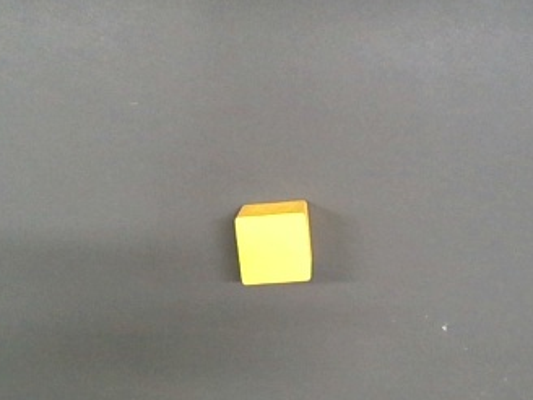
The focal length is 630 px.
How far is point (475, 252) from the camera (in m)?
0.488
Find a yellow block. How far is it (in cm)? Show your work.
Location: (273, 233)
Edges: (238, 246), (309, 240)
Apparent size = √((309 − 238)² + (246 − 240)²) = 71 px
Actual size ≈ 5.0 cm
Distance = focal length × actual size / apparent size = 630 × 5.0 / 71 = 44.4 cm
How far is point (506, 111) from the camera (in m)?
0.466
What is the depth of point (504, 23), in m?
0.454
